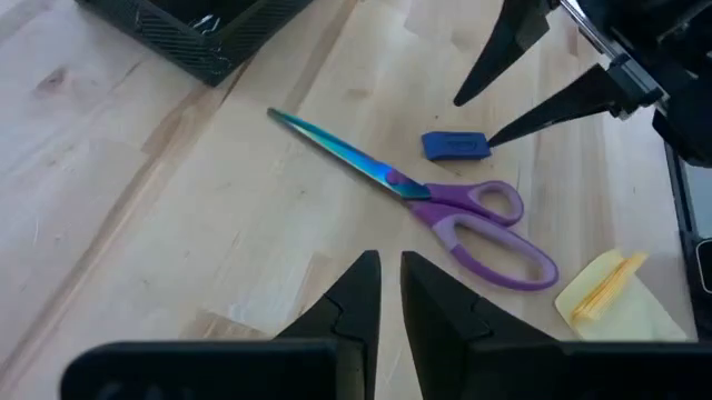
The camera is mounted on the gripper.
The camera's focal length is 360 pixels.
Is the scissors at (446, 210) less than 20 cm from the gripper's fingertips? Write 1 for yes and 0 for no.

1

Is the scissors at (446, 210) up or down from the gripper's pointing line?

down

